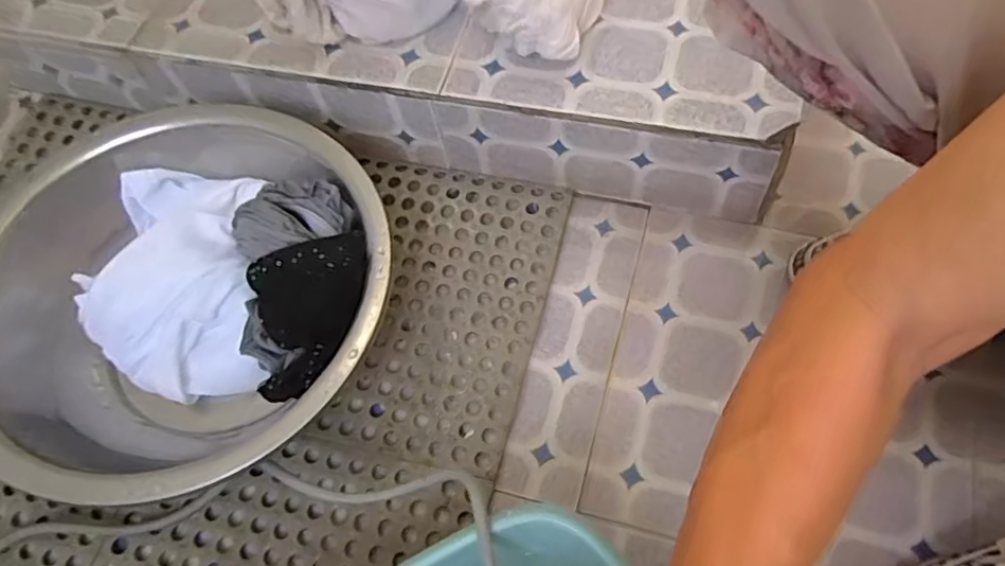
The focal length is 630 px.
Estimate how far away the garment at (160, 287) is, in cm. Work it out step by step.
Edges: (171, 170), (171, 402)
Actual size ≈ 19.8 cm
Size in the image = 402 − 170 = 232 px
Depth = focal length × actual size / size in the image = 630 × 19.8 / 232 = 53.8 cm
